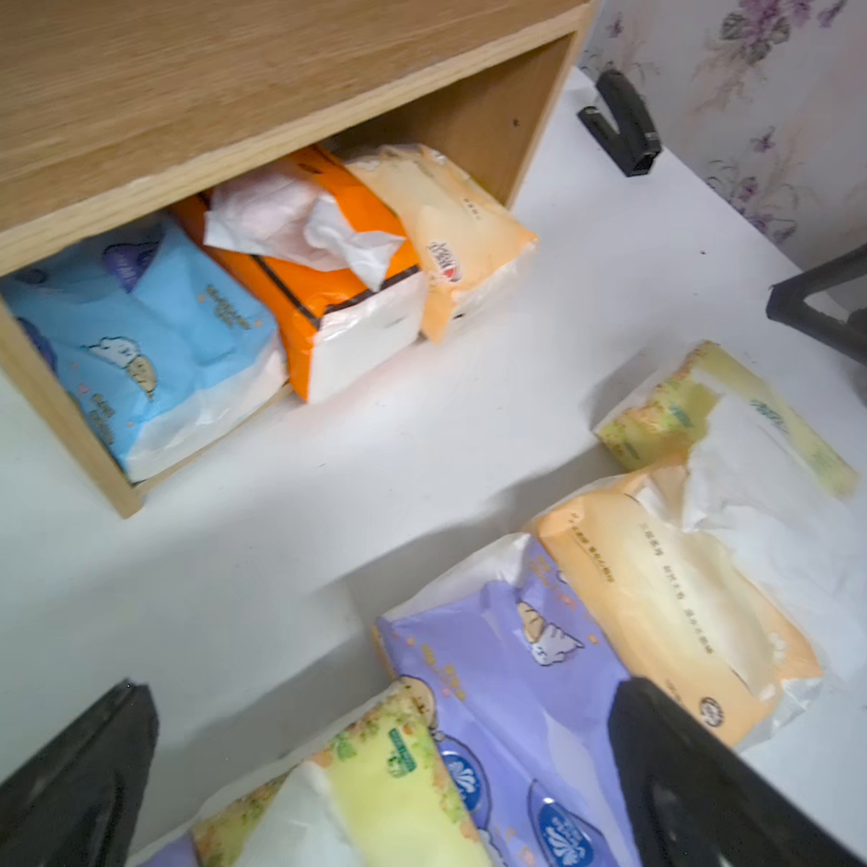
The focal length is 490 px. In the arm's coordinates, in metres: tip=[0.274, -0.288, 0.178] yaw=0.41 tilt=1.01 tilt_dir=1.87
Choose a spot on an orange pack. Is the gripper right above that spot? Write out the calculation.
Orange pack: at (342, 323)
Going straight down, the gripper lands at: (331, 721)
Offset right in the picture ≈ -0.007 m, after correcting for the viewing angle (in raw pixels, the point is right of the landing spot)
Offset up in the picture ≈ 0.164 m
Picture right, in the arm's axes = (cos(yaw), sin(yaw)) = (cos(0.41), sin(0.41)) = (0.917, 0.399)
Picture up, in the arm's axes = (-sin(yaw), cos(yaw)) = (-0.399, 0.917)
Move = offset right × picture right + offset up × picture up = -0.007 × (0.917, 0.399) + 0.164 × (-0.399, 0.917) = (-0.072, 0.148) m
New position = tip + move = (0.274, -0.288) + (-0.072, 0.148) = (0.202, -0.140) m
Distance to move = √((-0.072)² + 0.148²) = 0.165 m
Lined up (within 0.02 m)? 0.165 ≥ 0.02, so no
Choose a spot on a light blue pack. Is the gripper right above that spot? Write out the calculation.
Light blue pack: at (158, 341)
Going straight down, the gripper lands at: (331, 721)
Offset right in the picture ≈ -0.096 m
Offset up in the picture ≈ 0.152 m
Picture right, in the arm's axes = (cos(yaw), sin(yaw)) = (cos(0.41), sin(0.41)) = (0.917, 0.399)
Picture up, in the arm's axes = (-sin(yaw), cos(yaw)) = (-0.399, 0.917)
Move = offset right × picture right + offset up × picture up = -0.096 × (0.917, 0.399) + 0.152 × (-0.399, 0.917) = (-0.149, 0.101) m
New position = tip + move = (0.274, -0.288) + (-0.149, 0.101) = (0.125, -0.187) m
Distance to move = √((-0.149)² + 0.101²) = 0.180 m
Lined up (within 0.02 m)? 0.180 ≥ 0.02, so no
